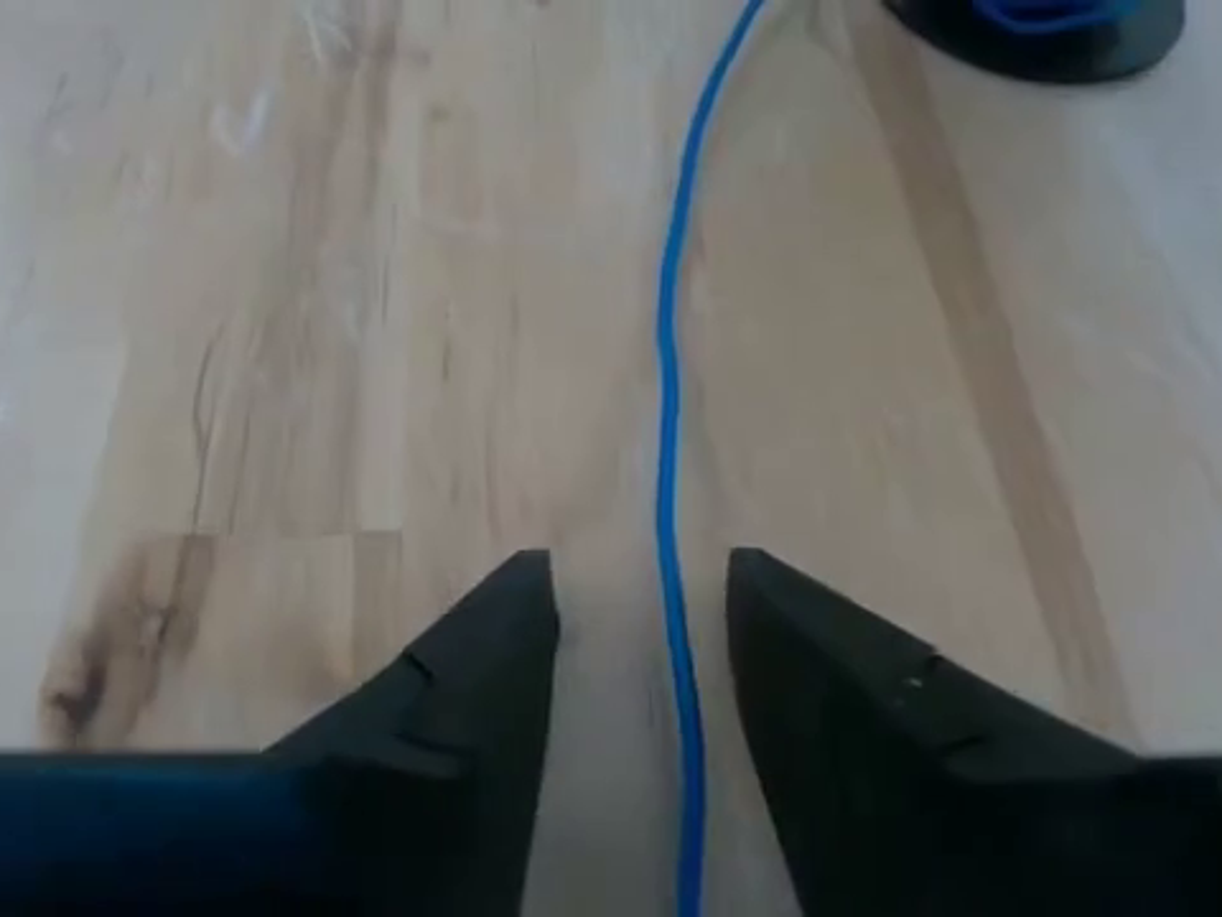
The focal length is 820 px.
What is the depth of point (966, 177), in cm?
14.3
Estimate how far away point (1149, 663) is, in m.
0.104
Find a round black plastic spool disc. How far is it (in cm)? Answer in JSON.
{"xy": [1106, 52], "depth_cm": 16.1}
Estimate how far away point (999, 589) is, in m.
0.109
